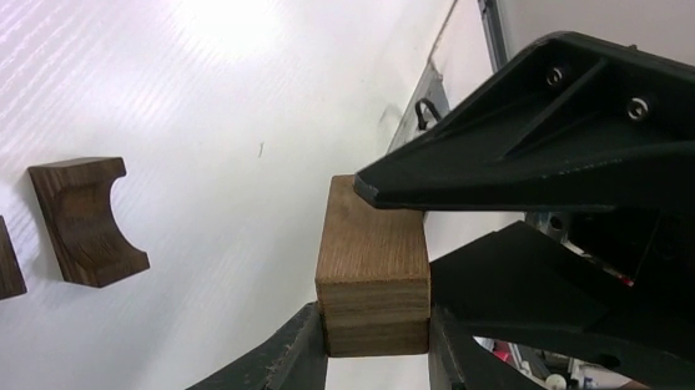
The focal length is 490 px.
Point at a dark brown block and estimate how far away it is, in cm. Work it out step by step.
Location: (96, 256)
Edges: (74, 160), (105, 284)
Size in pixels = sqrt((105 - 74)**2 + (284 - 160)**2) = 128 px
Physical size ~ 6.0 cm
Distance from the camera = focal length * physical size / size in pixels = 490 * 6.0 / 128 = 23.0 cm
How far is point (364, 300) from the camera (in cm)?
12.9
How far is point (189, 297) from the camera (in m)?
0.32
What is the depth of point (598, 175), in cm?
12.0
